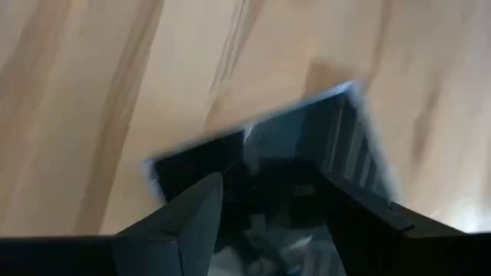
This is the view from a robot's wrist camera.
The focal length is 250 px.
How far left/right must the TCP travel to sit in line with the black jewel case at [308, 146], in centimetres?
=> right by 2.4 cm
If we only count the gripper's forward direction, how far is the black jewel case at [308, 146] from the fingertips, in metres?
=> approx. 0.039 m
